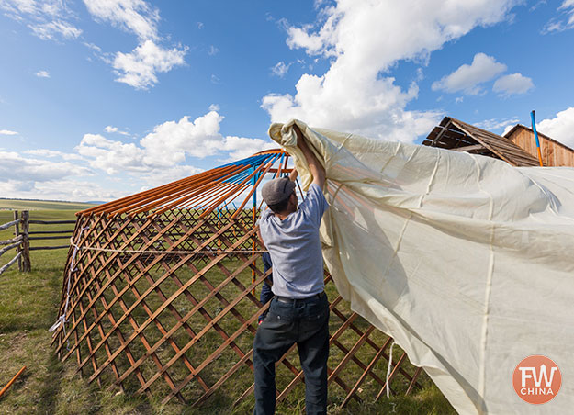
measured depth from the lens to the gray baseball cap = 2.00 m.
